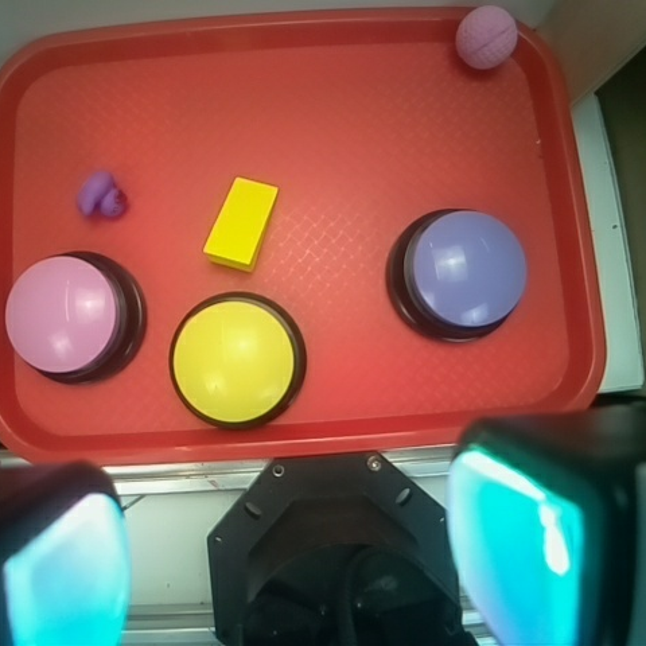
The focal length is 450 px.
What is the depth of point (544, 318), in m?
0.306
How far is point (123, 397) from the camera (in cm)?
30.2
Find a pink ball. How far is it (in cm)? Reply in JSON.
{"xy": [485, 38], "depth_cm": 29.4}
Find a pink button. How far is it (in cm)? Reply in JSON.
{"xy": [67, 314], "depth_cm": 27.1}
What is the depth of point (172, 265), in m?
0.307
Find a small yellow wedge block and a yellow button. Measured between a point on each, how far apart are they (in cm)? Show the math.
Small yellow wedge block: at (241, 222), depth: about 28.8 cm
Yellow button: at (234, 360), depth: about 25.9 cm
Difference across the image: about 8.7 cm
Depth difference = 28.8 - 25.9 = 2.9 cm
Distance = sqrt(difference across the image^2 + depth difference^2) = sqrt(8.7^2 + 2.9^2) = 9.2 cm
